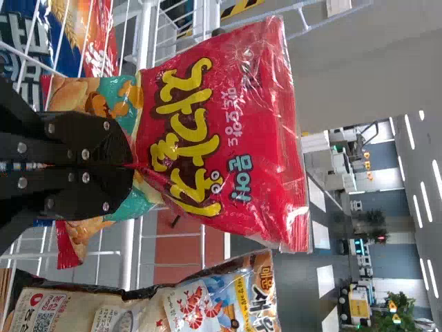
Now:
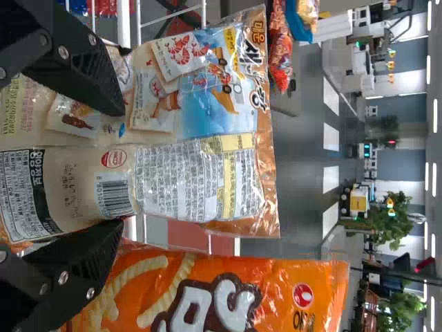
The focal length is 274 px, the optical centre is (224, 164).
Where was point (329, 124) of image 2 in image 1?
[318, 222]
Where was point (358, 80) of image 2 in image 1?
[340, 178]
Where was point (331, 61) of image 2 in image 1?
[313, 163]
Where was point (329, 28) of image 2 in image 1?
[309, 143]
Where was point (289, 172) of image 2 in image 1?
[281, 276]
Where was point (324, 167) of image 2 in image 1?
[317, 268]
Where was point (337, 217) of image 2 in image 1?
[338, 325]
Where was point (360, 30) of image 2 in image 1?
[336, 136]
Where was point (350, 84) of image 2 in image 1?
[333, 182]
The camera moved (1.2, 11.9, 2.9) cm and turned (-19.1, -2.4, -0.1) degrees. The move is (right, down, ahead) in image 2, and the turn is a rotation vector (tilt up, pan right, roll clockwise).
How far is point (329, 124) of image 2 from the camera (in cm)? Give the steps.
In image 1: (318, 222)
Lens distortion: small
With the camera's turn undone = (318, 222) rotated by (19.1, 2.4, 0.1) degrees = (330, 130)
Parallax in y = 130 - 124 = 6 px, too small to triangulate
Depth ≈ 552.7 cm
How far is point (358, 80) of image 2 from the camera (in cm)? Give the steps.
In image 1: (340, 178)
Lens distortion: small
With the camera's turn undone = (340, 178) rotated by (19.1, 2.4, 0.1) degrees = (359, 84)
Parallax in y = 84 - 80 = 4 px, too small to triangulate
Depth ≈ 615.8 cm
